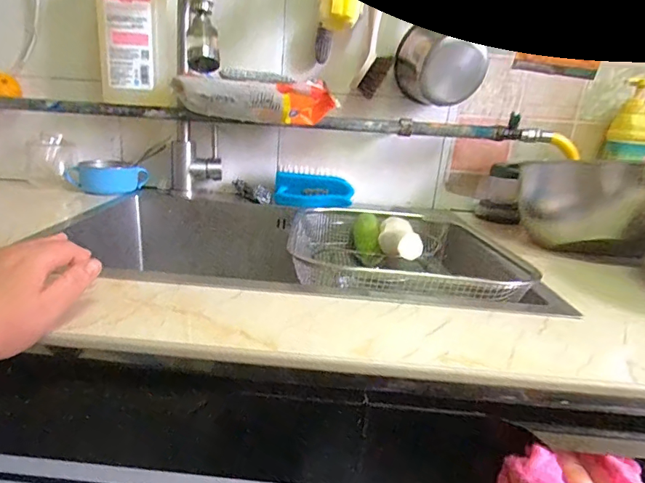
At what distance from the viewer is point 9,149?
790mm

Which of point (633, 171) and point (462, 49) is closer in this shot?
point (633, 171)

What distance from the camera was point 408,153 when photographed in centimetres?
86.8

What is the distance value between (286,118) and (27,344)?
535 millimetres

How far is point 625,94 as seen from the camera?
2.706 ft

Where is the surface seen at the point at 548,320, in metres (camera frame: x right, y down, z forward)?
(0.204, 0.073, 0.421)

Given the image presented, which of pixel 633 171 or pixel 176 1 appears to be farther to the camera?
pixel 176 1

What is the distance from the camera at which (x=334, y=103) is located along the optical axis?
734 mm

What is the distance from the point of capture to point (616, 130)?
820 millimetres

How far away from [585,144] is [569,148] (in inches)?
4.16

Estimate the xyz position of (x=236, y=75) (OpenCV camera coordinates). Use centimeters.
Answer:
(-14.3, -27.1, 72.1)

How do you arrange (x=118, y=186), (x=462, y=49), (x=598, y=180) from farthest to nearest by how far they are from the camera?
(x=118, y=186), (x=462, y=49), (x=598, y=180)

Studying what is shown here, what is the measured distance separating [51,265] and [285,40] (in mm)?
640

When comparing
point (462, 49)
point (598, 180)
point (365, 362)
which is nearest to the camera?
point (365, 362)

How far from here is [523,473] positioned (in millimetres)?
329

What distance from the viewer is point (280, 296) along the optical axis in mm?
413

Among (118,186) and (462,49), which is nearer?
(462,49)

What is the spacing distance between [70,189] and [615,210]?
0.840 meters

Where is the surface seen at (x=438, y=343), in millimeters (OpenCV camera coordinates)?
(89, 80, 355)

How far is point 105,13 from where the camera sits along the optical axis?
2.407 ft

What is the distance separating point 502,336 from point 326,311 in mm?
146

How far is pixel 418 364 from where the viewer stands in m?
0.331

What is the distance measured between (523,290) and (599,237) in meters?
0.204
